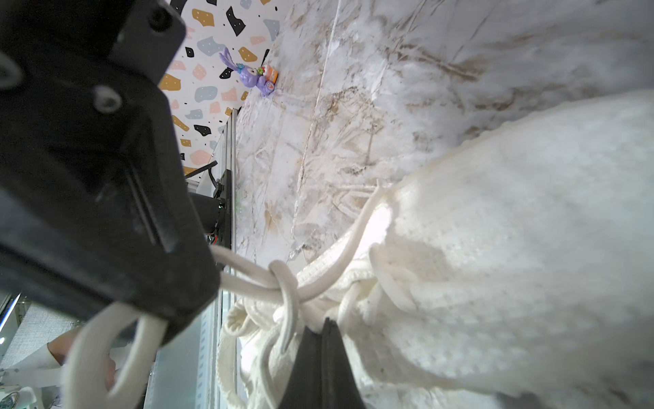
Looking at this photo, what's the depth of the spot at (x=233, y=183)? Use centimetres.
44.7 centimetres
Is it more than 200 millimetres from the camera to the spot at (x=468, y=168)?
No
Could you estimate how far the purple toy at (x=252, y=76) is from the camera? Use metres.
0.381 metres
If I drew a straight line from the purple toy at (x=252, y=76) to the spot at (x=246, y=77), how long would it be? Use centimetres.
1.1 centimetres
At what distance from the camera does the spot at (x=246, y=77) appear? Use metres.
0.380 metres
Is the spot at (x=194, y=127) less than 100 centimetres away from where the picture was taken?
Yes
